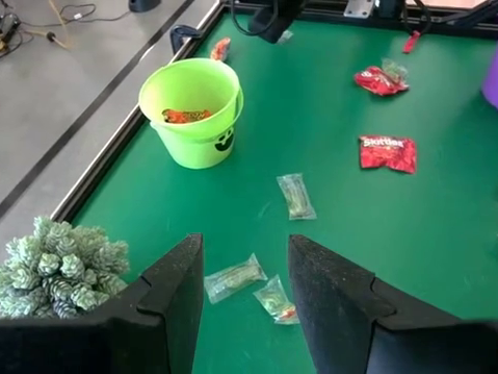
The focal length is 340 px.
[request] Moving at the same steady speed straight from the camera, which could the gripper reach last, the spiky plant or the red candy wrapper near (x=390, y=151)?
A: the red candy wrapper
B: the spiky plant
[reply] A
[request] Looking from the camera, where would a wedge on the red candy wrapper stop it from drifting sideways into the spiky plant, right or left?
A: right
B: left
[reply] B
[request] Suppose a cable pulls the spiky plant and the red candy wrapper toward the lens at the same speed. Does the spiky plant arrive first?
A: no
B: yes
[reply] B
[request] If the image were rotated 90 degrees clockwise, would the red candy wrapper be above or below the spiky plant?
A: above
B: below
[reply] B
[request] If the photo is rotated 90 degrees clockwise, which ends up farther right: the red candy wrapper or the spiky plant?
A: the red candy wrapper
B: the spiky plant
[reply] A
